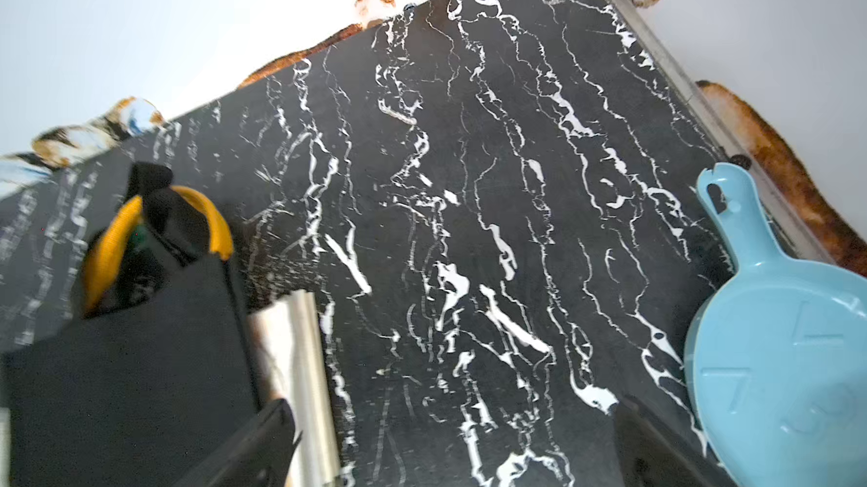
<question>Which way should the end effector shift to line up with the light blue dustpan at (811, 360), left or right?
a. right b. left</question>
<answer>a</answer>
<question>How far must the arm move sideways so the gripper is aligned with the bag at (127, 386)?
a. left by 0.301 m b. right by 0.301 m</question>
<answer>a</answer>
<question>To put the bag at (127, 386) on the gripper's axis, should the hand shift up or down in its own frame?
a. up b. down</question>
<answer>b</answer>
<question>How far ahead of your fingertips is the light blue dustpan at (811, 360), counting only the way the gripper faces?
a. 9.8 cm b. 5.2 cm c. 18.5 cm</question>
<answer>a</answer>
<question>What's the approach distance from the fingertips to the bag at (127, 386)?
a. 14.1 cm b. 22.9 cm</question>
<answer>a</answer>
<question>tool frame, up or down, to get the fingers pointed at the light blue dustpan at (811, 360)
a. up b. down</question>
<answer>b</answer>
